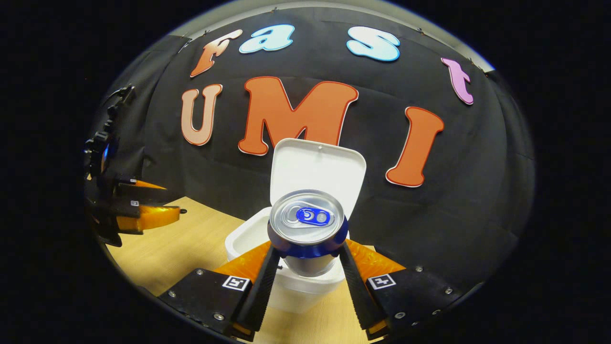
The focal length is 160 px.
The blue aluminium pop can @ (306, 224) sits 101 millimeters from the camera.
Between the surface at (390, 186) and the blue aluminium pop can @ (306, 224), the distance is 432 millimeters.
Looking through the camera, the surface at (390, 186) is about 439 millimeters away.
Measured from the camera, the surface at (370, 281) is 61 millimeters away.
